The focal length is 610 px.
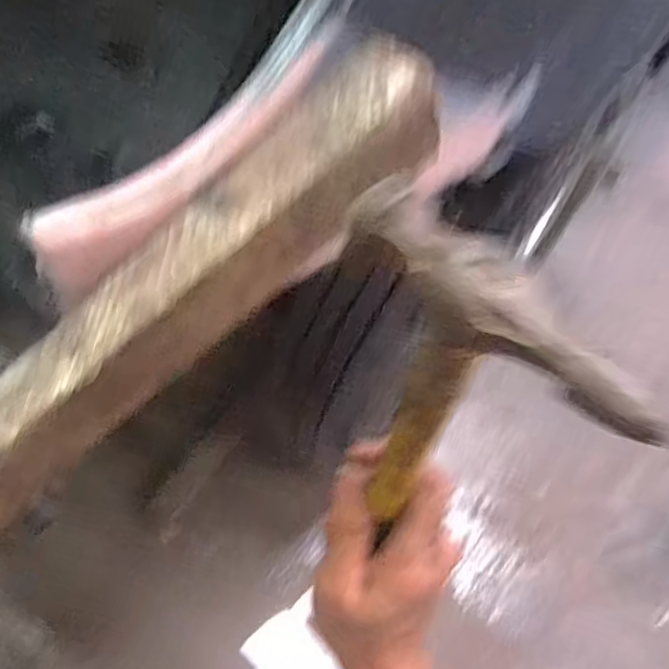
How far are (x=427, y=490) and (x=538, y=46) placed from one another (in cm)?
28.7

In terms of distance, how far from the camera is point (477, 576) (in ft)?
3.052

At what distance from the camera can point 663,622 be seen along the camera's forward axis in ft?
3.095

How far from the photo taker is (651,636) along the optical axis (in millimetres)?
927

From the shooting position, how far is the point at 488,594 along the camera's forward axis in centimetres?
91.8

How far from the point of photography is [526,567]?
38.09 inches

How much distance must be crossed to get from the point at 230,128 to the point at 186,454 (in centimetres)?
73.4

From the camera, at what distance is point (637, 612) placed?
3.116 feet

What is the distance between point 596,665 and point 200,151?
937 mm

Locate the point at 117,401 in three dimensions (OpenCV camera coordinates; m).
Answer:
(-0.101, 0.032, 0.266)

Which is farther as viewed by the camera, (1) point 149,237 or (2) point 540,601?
(2) point 540,601

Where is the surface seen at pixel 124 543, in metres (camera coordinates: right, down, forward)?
(-0.325, 0.323, 0.856)

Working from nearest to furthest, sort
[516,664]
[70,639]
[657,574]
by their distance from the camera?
[70,639], [516,664], [657,574]

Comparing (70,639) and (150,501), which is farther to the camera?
(150,501)

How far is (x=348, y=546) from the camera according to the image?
286 mm

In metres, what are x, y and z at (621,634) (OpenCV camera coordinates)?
(0.412, 0.449, 0.921)

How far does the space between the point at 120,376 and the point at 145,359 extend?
0.044 ft

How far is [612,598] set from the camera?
0.962m

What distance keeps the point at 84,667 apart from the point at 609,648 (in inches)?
30.06

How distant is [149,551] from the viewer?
2.842 ft

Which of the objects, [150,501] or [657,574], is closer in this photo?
[150,501]

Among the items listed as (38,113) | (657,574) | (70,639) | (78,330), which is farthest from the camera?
(657,574)

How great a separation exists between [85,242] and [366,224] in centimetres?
13.4
